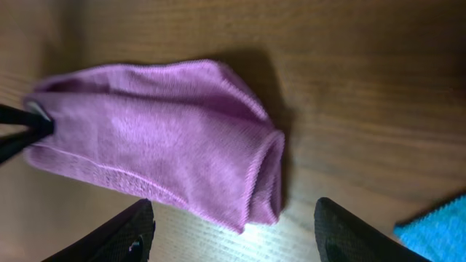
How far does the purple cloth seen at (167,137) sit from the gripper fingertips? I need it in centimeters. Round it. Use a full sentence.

The separation between the fingertips and the purple cloth seen at (167,137) measures 11 cm.

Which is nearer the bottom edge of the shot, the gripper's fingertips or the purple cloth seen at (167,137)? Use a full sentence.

The gripper's fingertips are closer to the bottom edge than the purple cloth seen at (167,137).

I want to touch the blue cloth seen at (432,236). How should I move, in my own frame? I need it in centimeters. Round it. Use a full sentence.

The fingertips will meet the blue cloth seen at (432,236) after a gripper-frame move of 11 cm right, 4 cm down and 2 cm forward.

